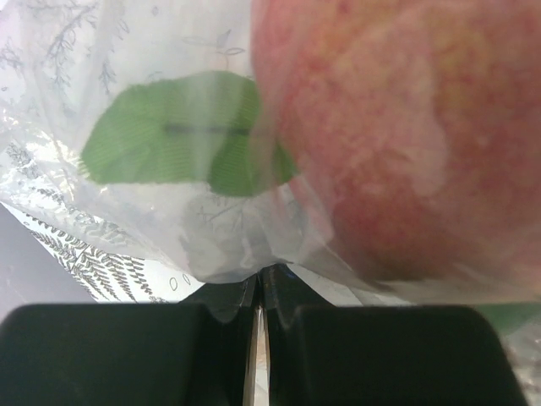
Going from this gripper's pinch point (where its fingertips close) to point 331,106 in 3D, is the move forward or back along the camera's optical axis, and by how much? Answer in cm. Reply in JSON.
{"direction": "back", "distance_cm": 3.8}

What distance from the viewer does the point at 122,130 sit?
15.3cm

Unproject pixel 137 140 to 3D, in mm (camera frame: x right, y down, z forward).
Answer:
(-59, -31, 155)

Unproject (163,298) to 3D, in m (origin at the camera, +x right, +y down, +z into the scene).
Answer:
(-0.065, 0.060, 0.216)

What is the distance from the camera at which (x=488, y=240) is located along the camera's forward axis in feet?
0.367

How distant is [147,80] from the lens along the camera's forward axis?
0.418 feet

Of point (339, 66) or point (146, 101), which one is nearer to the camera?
point (339, 66)

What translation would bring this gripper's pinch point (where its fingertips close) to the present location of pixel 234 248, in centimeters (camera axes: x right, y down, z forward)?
(-1.3, 0.3, 1.7)

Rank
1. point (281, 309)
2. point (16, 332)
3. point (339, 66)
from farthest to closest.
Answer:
point (339, 66) → point (281, 309) → point (16, 332)

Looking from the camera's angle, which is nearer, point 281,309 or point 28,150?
point 281,309

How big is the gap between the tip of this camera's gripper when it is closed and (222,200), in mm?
28

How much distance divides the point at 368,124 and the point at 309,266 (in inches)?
2.82

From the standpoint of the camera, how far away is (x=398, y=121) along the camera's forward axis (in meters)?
0.104

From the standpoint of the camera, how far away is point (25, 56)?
0.465 feet

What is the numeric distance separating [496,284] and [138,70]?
0.156 metres

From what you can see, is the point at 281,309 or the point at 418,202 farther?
the point at 418,202

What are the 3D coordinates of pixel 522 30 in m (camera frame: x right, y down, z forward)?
(0.064, -0.043, 0.081)

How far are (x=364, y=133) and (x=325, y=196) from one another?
30 mm

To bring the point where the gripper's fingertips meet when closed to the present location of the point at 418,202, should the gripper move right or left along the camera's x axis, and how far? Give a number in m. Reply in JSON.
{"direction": "right", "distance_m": 0.055}

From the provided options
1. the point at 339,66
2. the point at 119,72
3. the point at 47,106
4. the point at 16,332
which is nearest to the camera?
the point at 16,332

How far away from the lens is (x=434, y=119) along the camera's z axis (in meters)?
0.100

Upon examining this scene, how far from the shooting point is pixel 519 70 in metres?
0.087

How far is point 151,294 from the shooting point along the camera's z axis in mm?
218

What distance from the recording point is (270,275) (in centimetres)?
10.1

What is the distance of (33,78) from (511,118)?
18.6 centimetres

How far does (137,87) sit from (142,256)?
0.105m

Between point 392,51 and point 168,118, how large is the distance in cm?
9.1
